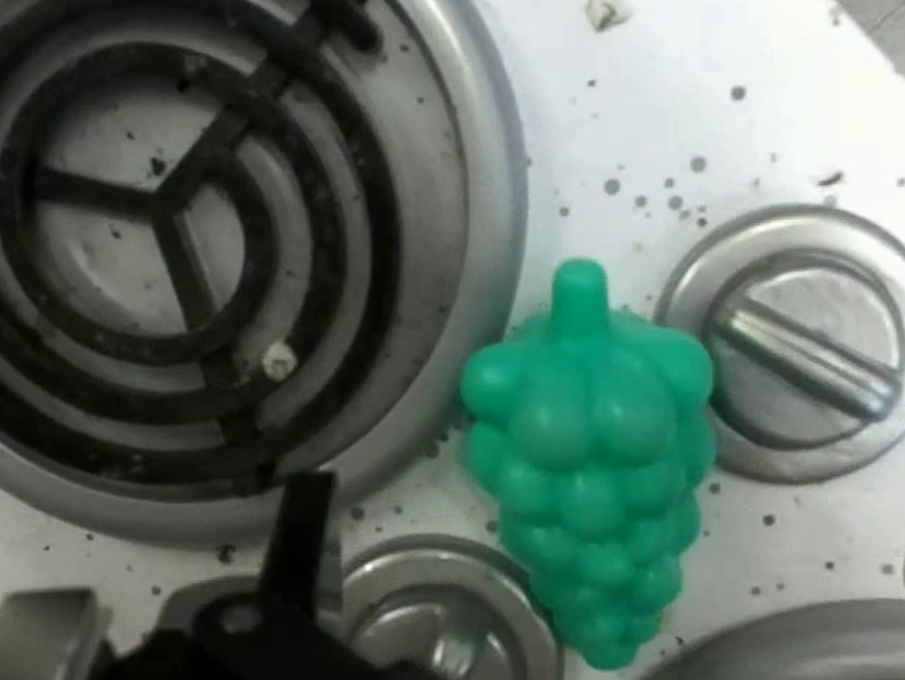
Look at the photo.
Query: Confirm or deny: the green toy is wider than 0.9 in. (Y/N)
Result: Y
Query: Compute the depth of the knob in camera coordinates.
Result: 7.7 in
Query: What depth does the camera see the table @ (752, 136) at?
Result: 7.8 in
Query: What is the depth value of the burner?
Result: 8.0 in
